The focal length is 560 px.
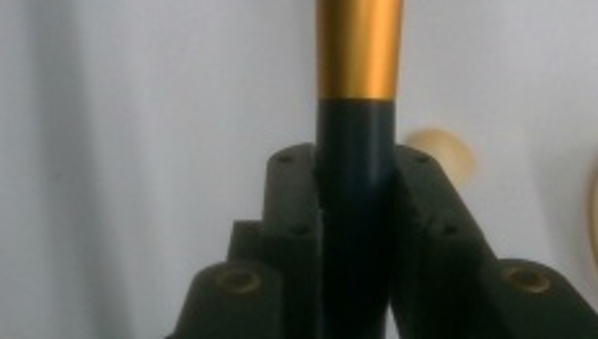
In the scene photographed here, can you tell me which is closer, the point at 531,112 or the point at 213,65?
the point at 213,65

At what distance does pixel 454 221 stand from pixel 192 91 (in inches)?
4.72

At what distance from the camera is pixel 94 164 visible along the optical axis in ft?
0.519

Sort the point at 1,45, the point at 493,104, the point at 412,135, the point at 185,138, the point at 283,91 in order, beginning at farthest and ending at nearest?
the point at 493,104
the point at 412,135
the point at 283,91
the point at 185,138
the point at 1,45

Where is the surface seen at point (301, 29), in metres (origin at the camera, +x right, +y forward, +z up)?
(0.001, 0.205, 0.051)

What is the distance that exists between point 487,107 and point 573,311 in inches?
7.98

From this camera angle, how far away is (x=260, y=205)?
18.3 cm

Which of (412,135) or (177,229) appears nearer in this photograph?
(177,229)

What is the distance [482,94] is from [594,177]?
8.3 cm

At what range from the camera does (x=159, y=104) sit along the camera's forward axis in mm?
172

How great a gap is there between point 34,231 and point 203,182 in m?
0.050

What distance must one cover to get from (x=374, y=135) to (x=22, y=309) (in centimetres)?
10.8

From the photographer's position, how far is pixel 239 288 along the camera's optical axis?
0.218ft

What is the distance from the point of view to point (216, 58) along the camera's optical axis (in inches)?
7.27

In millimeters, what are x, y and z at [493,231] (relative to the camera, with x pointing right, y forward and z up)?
(82, 238, -26)

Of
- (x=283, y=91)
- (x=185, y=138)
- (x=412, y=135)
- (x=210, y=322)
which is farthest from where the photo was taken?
(x=412, y=135)

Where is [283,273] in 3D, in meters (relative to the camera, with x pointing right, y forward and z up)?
(-0.002, 0.074, -0.013)

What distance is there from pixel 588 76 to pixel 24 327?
0.951ft

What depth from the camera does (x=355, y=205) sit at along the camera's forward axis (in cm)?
8.6

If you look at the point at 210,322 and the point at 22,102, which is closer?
the point at 210,322

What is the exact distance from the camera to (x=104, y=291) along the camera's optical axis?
15.4 centimetres

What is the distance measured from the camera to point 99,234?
0.156 m

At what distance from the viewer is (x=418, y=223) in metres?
0.076
